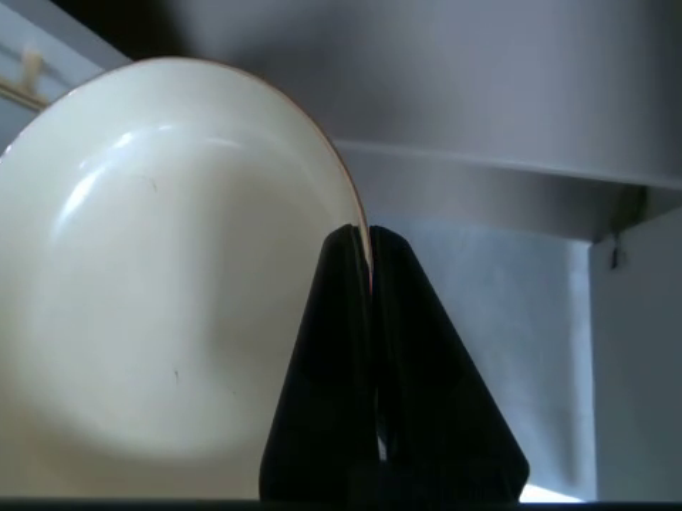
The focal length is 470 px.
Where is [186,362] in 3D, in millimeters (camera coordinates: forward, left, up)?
(156, 53, -36)

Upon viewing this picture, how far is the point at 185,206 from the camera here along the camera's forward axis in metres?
0.161

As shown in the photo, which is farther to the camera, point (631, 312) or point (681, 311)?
point (631, 312)

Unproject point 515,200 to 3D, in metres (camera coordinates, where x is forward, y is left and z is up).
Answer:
(0.626, -0.232, 0.074)

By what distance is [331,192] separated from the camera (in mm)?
136

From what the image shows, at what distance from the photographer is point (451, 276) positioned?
768 millimetres

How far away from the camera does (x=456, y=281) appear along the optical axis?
76.5 centimetres

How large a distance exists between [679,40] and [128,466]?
435 mm

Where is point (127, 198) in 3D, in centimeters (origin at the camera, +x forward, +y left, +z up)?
(16.4, 7.7, 2.1)

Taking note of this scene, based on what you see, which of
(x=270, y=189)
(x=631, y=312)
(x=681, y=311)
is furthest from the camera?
(x=631, y=312)

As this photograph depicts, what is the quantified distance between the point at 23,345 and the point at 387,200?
56.0 cm

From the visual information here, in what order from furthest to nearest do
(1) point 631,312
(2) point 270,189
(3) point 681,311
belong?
(1) point 631,312 > (3) point 681,311 > (2) point 270,189

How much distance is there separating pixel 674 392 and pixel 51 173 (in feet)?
1.293

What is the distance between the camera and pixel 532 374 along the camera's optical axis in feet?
2.373

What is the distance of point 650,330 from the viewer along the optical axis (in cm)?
37.3

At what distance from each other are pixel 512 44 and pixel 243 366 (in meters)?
0.350

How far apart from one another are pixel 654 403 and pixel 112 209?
399mm

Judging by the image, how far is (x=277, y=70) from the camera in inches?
16.58

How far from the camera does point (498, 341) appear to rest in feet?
2.431

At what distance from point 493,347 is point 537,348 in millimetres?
65

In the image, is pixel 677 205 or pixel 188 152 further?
pixel 677 205

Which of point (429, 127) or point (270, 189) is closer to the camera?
point (270, 189)

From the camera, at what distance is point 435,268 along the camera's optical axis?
77.2cm
